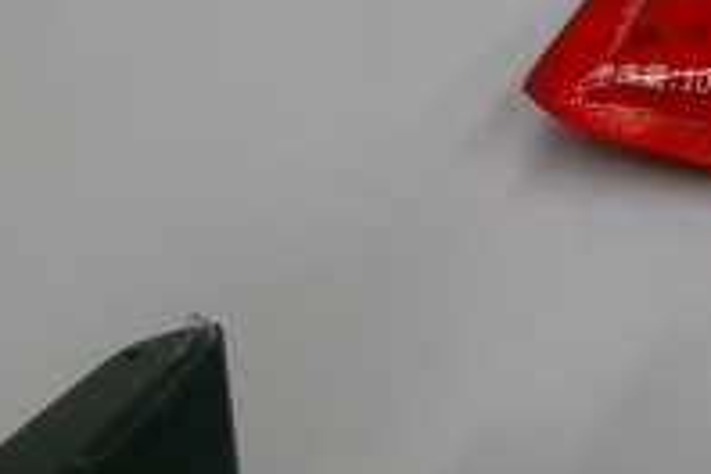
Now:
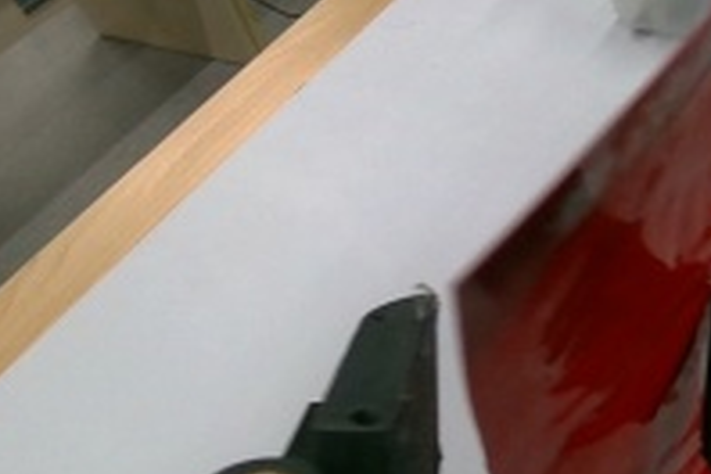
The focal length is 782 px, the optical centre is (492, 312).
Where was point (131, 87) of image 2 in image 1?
out of view
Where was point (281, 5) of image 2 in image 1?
out of view
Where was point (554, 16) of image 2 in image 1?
out of view
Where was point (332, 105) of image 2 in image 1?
out of view
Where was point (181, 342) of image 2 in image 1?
out of view
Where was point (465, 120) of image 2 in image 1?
out of view
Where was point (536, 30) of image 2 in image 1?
out of view
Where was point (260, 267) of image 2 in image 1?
out of view
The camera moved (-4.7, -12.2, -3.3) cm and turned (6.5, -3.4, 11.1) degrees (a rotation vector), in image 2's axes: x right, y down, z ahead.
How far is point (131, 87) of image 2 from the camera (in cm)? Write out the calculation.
Same point in image 1: out of view, so can't triangulate
Depth by eye: about 172.0 cm
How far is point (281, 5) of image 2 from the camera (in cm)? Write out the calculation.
Same point in image 1: out of view, so can't triangulate
Depth by eye: about 169.9 cm
